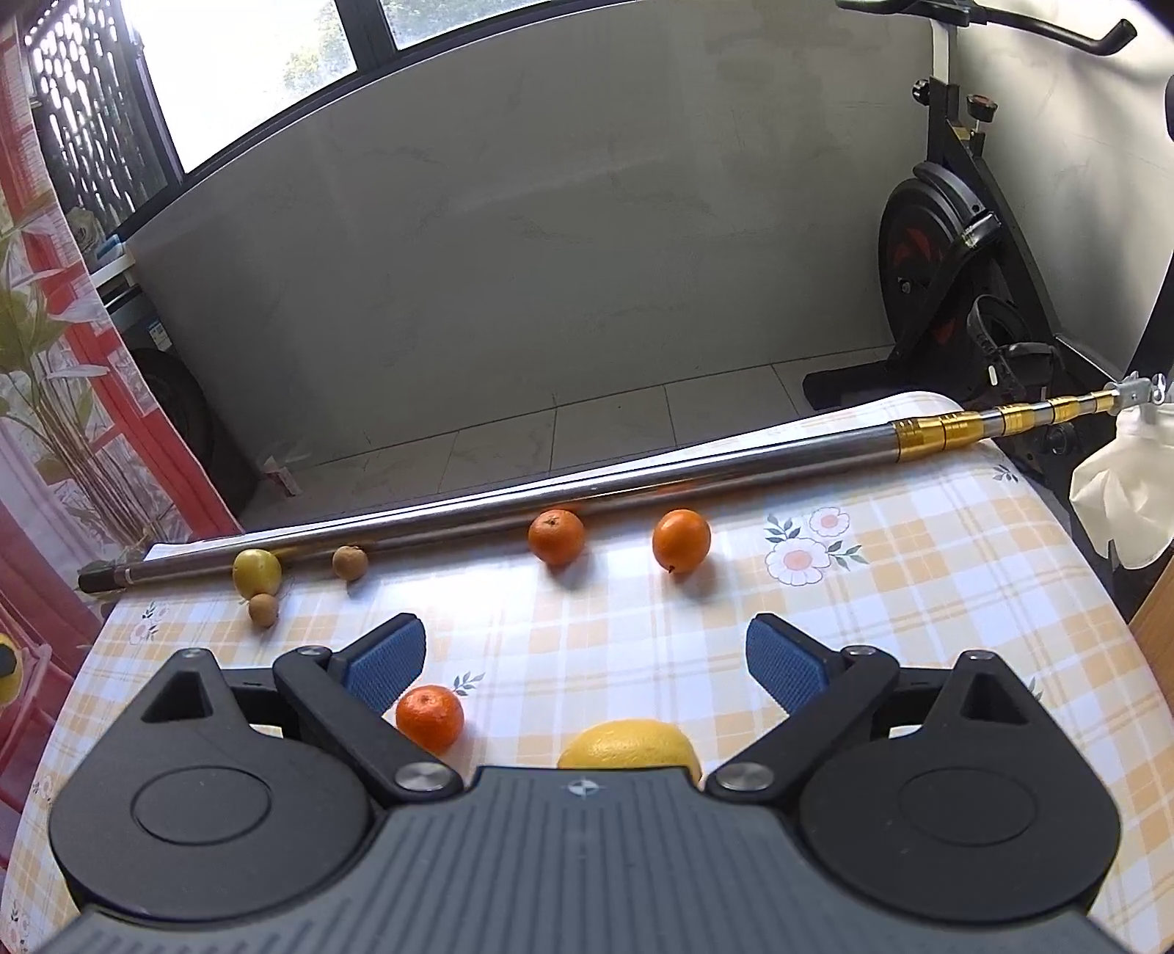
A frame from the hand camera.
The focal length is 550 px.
To move the tangerine at (682,538) onto the spot of the yellow fruit at (254,568) by the shortest path, which way does it go in the image, right or left? -> Left.
Does a push to the left in the image carry the lemon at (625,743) toward or away from the yellow fruit at (254,568)? -> Toward.
After mirroring the image top-to-bottom, which would appear higher, the lemon or the yellow fruit at (254,568)? -> The lemon.
If the lens is focused on the lemon, should I tell the photographer to turn the focus farther or nearer to sharpen the yellow fruit at (254,568)? -> Farther.
